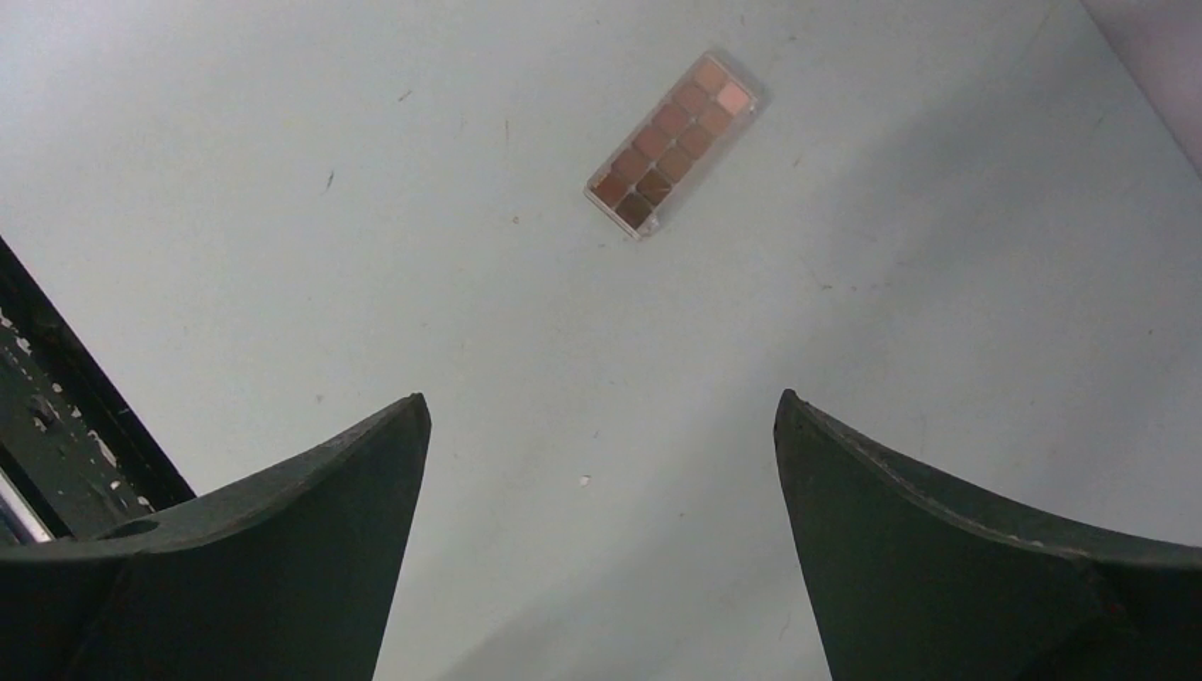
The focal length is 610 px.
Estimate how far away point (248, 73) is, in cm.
37.2
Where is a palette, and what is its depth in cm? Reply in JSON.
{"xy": [639, 183], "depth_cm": 39.8}
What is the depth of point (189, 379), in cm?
35.6
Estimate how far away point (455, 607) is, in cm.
36.9
